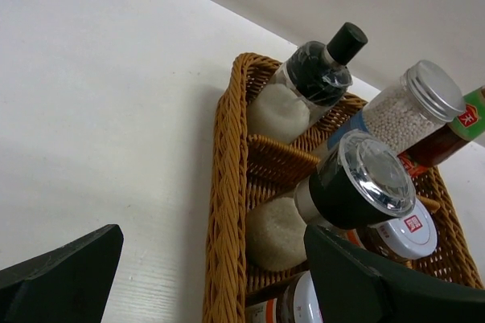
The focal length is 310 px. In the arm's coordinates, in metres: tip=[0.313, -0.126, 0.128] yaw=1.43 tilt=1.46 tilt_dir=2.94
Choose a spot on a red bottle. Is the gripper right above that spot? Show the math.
Red bottle: pixel (433, 149)
Where the gripper would land: (147, 292)
Gap right in the picture ≈ 0.241 m
Gap up in the picture ≈ 0.140 m
Picture right, in the arm's axes = (cos(yaw), sin(yaw)) = (cos(1.43), sin(1.43)) = (0.140, 0.990)
Picture up, in the arm's axes = (-sin(yaw), cos(yaw)) = (-0.990, 0.140)
Move = gap right * picture right + gap up * picture up = 0.241 * (0.140, 0.990) + 0.140 * (-0.990, 0.140) = (-0.105, 0.258) m
Target = tip + move = (0.313, -0.126) + (-0.105, 0.258) = (0.208, 0.132) m
Length of the move = sqrt((-0.105)^2 + 0.258^2) = 0.279 m
Lined up (within 0.02 m)? 0.279 >= 0.02, so no
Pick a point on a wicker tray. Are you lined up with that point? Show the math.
Wicker tray: pixel (255, 166)
Where the gripper would land: (147, 292)
Gap right in the picture ≈ 0.084 m
Gap up in the picture ≈ 0.126 m
Picture right, in the arm's axes = (cos(yaw), sin(yaw)) = (cos(1.43), sin(1.43)) = (0.140, 0.990)
Picture up, in the arm's axes = (-sin(yaw), cos(yaw)) = (-0.990, 0.140)
Move = gap right * picture right + gap up * picture up = 0.084 * (0.140, 0.990) + 0.126 * (-0.990, 0.140) = (-0.113, 0.101) m
Target = tip + move = (0.313, -0.126) + (-0.113, 0.101) = (0.200, -0.025) m
Length of the move = sqrt((-0.113)^2 + 0.101^2) = 0.152 m
Lined up (within 0.02 m)? 0.152 >= 0.02, so no
